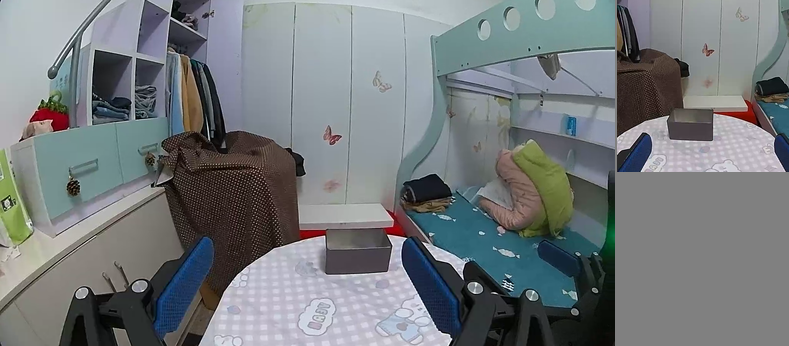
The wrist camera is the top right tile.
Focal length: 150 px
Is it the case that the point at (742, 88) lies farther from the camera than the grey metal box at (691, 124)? Yes.
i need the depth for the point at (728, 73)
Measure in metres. 1.615 m.
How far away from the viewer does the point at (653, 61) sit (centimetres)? 107.3 cm.
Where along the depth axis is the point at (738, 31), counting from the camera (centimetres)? 147.3 cm.
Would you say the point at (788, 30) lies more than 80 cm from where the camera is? Yes.
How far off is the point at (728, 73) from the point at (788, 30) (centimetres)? 83.9 cm.
